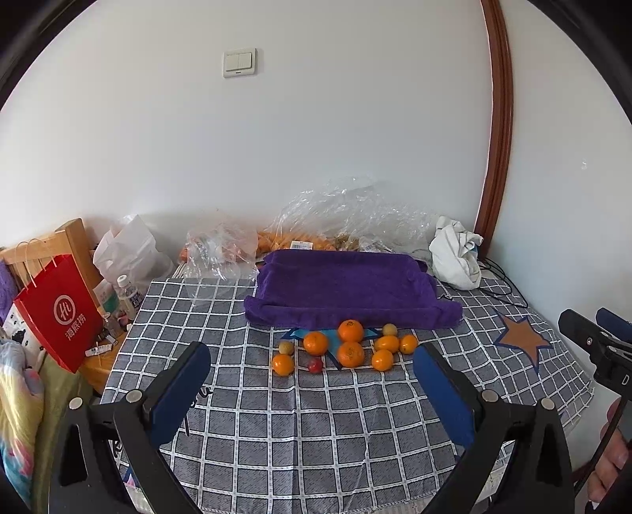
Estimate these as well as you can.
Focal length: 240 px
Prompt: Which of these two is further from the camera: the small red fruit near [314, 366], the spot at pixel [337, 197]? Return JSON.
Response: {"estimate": "spot at pixel [337, 197]"}

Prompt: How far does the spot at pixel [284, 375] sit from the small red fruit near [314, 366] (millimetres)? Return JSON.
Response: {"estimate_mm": 46}

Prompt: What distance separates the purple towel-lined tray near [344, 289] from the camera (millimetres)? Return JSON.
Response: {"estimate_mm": 511}

